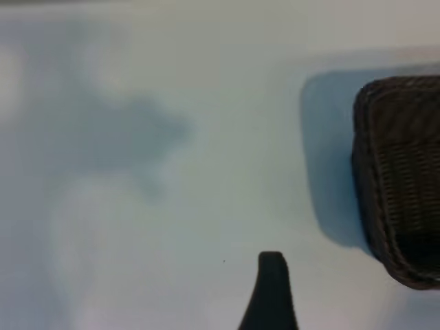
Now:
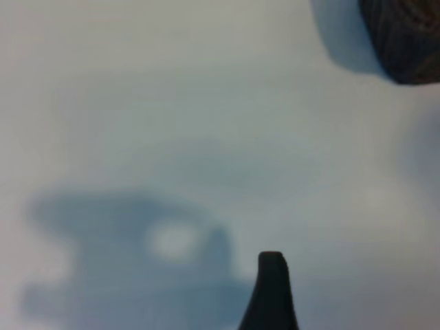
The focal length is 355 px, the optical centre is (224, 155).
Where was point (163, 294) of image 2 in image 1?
out of view
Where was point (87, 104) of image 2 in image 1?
[91, 266]
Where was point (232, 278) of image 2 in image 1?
out of view
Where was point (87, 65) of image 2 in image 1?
[88, 221]
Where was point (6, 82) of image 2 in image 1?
[10, 242]
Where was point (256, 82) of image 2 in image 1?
[249, 240]
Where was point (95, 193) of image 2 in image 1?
out of view
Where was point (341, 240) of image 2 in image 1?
out of view
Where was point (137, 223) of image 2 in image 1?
out of view
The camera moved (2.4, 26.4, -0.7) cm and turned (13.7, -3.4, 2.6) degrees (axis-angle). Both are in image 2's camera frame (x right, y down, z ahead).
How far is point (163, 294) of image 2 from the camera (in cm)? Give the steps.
In image 1: out of view, so can't triangulate
Depth ≈ 28.7 cm
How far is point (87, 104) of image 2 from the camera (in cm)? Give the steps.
In image 1: (91, 266)
Lens distortion: small
With the camera's turn undone = (91, 266) rotated by (-13.7, 3.4, -2.6) degrees = (109, 371)
Shift in y = 371 - 104 = 267 px
Pixels from centre = 371 - 155 = 216 px
Depth = (focal length · move down - pixels from centre · move ahead) / shift = (355 · 26.4 - 216 · (-0.7)) / 267 = (9372 - (-151.2)) / 267 = 9523.2 / 267 = 35.7 cm
